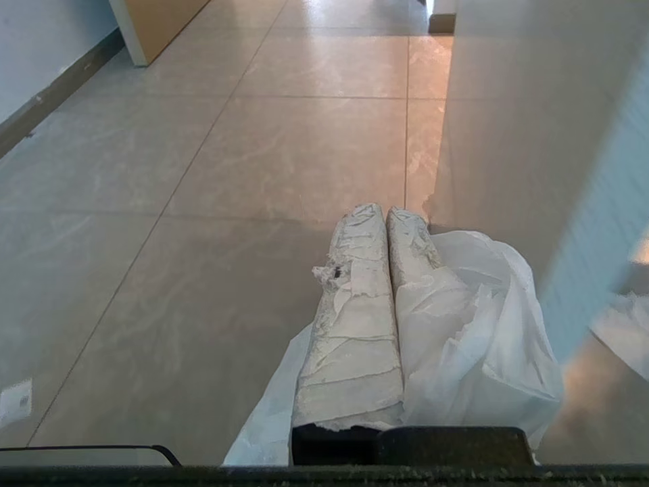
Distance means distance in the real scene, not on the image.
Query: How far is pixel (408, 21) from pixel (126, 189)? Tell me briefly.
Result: Measured point to point, pixel (408, 21) and pixel (126, 189) are 145.7cm apart.
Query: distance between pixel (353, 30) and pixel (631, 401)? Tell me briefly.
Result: Pixel (353, 30) and pixel (631, 401) are 175.2cm apart.
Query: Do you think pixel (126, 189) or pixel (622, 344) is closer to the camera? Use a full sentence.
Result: Checking pixel (126, 189) against pixel (622, 344), the one with less depth is pixel (622, 344).
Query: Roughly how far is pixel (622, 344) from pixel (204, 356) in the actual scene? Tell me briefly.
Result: The estimated distance from pixel (204, 356) to pixel (622, 344) is 80.2cm.
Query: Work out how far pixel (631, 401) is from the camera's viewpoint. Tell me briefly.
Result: The distance from the camera to pixel (631, 401) is 73.3cm.
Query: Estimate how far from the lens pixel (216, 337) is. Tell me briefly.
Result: The camera sees pixel (216, 337) at a depth of 87.9cm.
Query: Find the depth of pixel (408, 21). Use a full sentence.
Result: Relative to the camera, pixel (408, 21) sits at a depth of 196.4cm.
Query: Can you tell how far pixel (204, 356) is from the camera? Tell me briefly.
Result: The range from the camera to pixel (204, 356) is 85.1cm.
